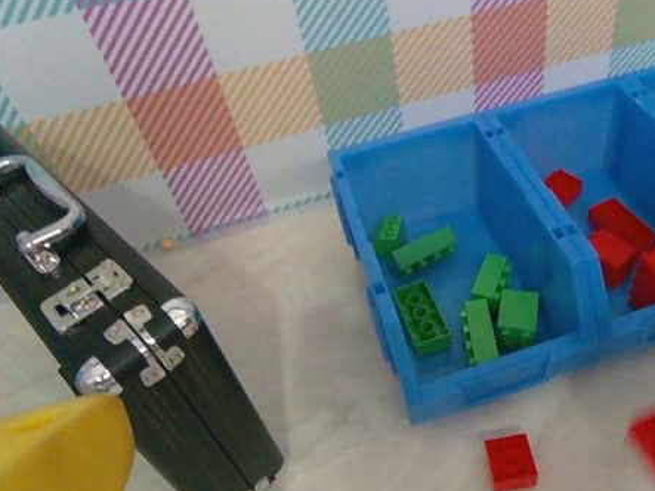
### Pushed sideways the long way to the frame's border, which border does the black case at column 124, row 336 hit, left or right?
Right

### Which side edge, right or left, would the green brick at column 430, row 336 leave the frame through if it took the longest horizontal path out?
Left

